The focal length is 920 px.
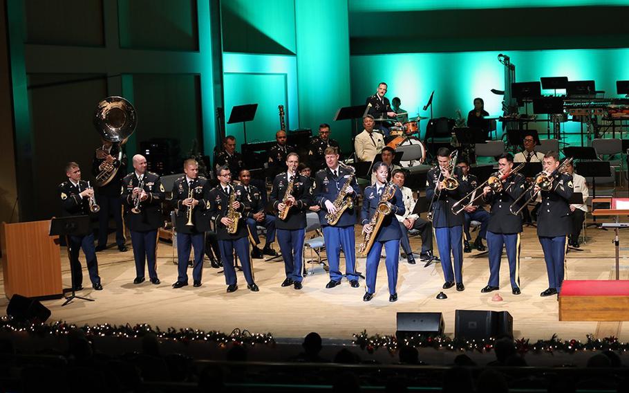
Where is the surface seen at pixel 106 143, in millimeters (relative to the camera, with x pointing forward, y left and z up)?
(14484, 3282, 835)

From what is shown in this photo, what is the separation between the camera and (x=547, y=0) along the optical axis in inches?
949

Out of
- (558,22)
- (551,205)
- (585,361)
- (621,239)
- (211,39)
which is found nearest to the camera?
(585,361)

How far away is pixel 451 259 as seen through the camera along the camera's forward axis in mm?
11617

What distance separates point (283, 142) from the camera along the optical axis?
51.5 ft

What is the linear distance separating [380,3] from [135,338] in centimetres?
1630

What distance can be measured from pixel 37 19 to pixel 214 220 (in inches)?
229

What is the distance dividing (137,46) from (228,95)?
9.77 feet

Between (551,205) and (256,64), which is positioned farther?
(256,64)

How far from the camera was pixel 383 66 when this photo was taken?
24.6m

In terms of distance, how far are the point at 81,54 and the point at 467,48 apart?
459 inches

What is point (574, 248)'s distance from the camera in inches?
533

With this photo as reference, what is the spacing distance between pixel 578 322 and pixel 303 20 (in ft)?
46.6

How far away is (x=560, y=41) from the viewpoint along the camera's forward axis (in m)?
24.3

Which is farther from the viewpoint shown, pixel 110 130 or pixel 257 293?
pixel 110 130

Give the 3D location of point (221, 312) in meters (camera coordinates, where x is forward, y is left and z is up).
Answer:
(10.97, 1.11, -1.39)

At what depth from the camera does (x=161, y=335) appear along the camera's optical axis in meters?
9.71

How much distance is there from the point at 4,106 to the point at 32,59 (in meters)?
1.13

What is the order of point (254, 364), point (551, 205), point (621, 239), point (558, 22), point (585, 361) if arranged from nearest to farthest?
point (254, 364)
point (585, 361)
point (551, 205)
point (621, 239)
point (558, 22)

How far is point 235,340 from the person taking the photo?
941cm

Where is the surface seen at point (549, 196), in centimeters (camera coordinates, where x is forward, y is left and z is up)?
(1096, -281, 0)

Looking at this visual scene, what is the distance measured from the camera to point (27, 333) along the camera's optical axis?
10.1 m

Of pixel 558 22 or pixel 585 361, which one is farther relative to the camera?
pixel 558 22
